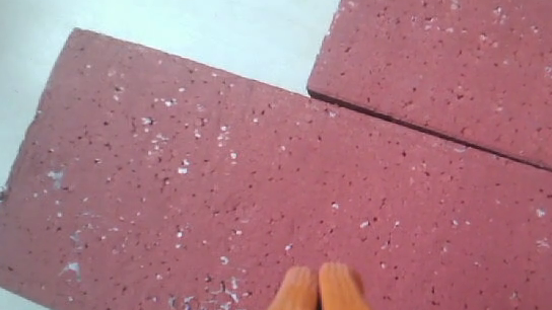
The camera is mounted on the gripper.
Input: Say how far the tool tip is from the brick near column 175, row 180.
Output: The brick near column 175, row 180 lies roughly 11.3 cm from the fingertips.
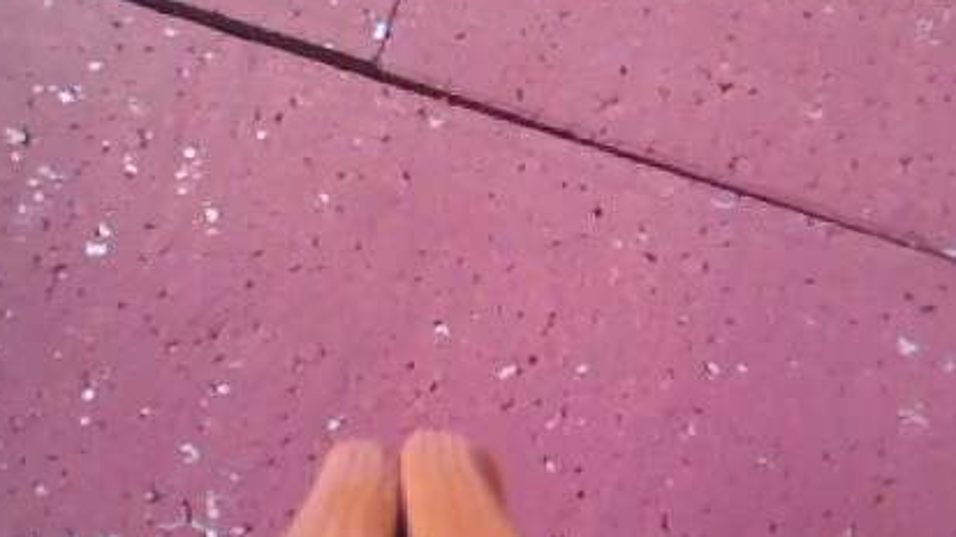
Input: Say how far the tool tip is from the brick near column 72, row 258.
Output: The brick near column 72, row 258 lies roughly 11.4 cm from the fingertips.
